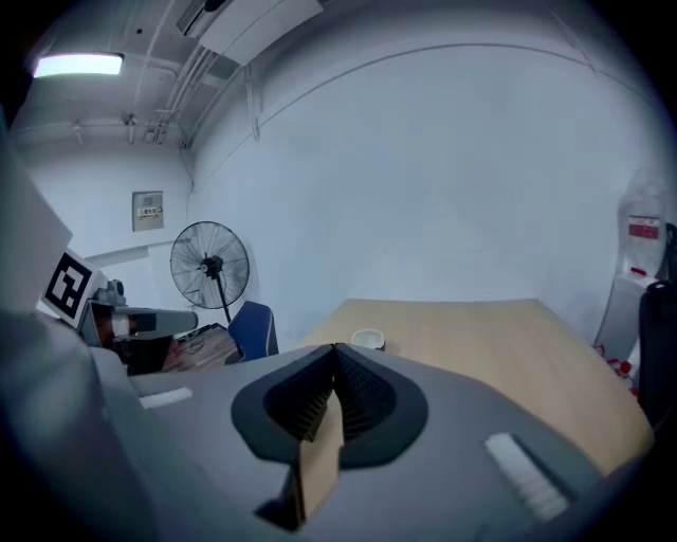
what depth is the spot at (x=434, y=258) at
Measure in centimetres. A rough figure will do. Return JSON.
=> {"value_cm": 68}
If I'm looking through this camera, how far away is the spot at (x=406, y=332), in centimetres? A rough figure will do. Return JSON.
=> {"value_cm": 52}
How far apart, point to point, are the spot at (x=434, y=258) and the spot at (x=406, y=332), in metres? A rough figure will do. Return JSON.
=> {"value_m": 0.38}
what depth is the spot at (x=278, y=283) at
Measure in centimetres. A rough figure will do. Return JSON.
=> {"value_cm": 121}
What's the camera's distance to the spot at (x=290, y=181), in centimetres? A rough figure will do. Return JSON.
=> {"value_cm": 98}
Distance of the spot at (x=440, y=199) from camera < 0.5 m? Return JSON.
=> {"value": false}
